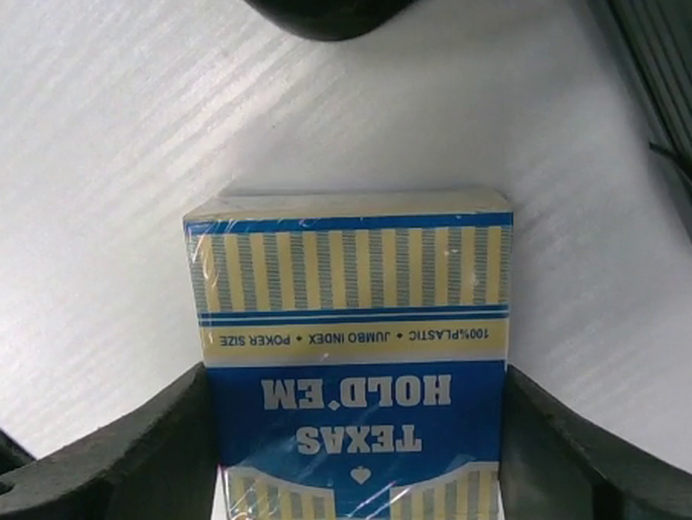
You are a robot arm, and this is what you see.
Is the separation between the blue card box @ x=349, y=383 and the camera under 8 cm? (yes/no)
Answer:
no
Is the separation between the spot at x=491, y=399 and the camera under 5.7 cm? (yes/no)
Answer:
no
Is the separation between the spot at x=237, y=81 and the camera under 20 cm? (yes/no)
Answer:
yes
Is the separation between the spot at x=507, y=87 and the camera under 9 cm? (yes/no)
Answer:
no
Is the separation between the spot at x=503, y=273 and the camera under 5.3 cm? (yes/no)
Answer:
no
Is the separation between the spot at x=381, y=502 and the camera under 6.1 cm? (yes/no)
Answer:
no
